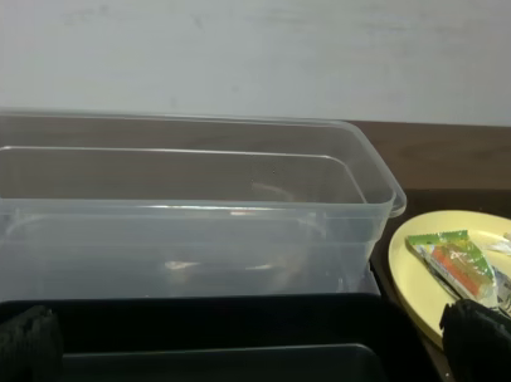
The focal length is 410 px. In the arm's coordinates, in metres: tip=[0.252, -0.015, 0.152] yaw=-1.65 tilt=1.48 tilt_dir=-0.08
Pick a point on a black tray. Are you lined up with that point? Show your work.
Black tray: at (280, 349)
Spot straight below the gripper: below the picture
Offset right in the picture ~ 0.036 m
Offset up in the picture ~ 0.109 m
Picture right, in the arm's axes = (cos(yaw), sin(yaw)) = (cos(-1.65), sin(-1.65)) = (-0.079, -0.997)
Picture up, in the arm's axes = (-sin(yaw), cos(yaw)) = (0.997, -0.079)
Move = offset right * picture right + offset up * picture up = 0.036 * (-0.079, -0.997) + 0.109 * (0.997, -0.079) = (0.106, -0.045) m
Goal = tip + move = (0.252, -0.015) + (0.106, -0.045) = (0.358, -0.060) m
Length of the move = sqrt(0.106**2 + (-0.045)**2) = 0.115 m
Lined up (within 0.02 m)? 0.115 >= 0.02, so no
